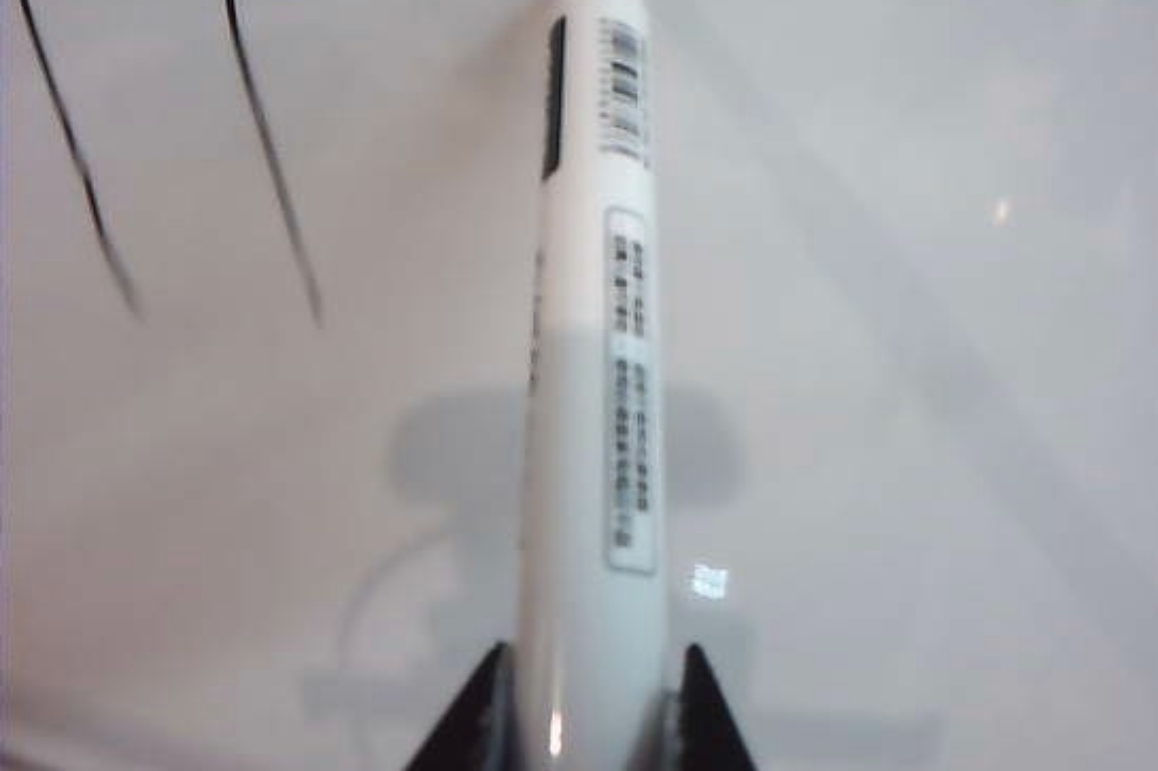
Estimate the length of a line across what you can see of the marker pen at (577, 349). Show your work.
Real span ≈ 1.5 cm
Edges: (532, 349), (659, 349)
Apparent span = 659 − 532 = 127 px
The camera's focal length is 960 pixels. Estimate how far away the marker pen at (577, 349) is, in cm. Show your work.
Depth = focal length × real span ÷ apparent span = 960 × 1.5 ÷ 127 = 11.3 cm
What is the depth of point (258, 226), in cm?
22.1
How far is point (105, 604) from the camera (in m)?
0.35
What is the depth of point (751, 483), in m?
0.23
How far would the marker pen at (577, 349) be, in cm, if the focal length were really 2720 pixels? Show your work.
Depth = focal length × real span ÷ apparent span = 2720 × 1.5 ÷ 127 = 32.1 cm
